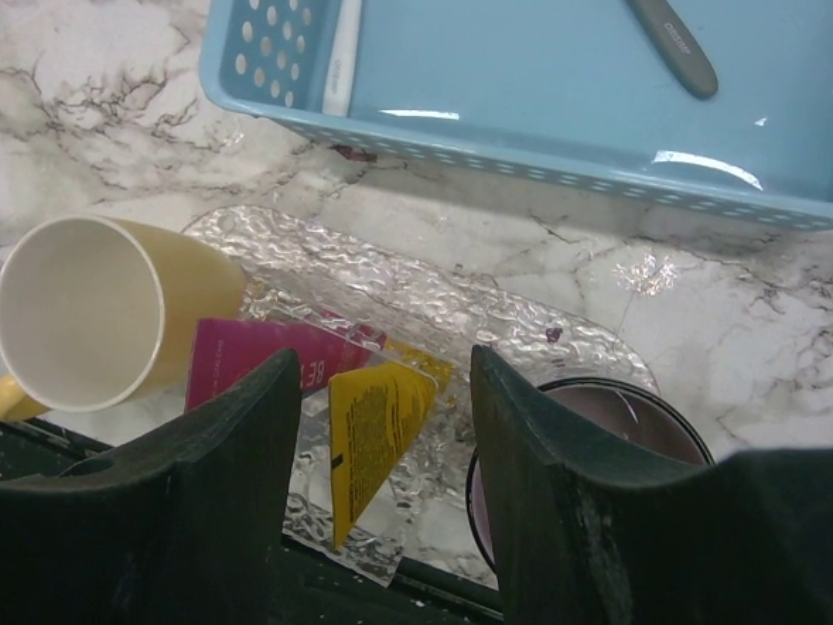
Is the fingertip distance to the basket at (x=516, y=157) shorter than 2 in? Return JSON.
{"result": false}
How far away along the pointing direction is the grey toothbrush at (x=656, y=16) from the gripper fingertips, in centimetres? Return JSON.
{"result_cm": 19.0}
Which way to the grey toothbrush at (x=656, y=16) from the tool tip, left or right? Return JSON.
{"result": "right"}
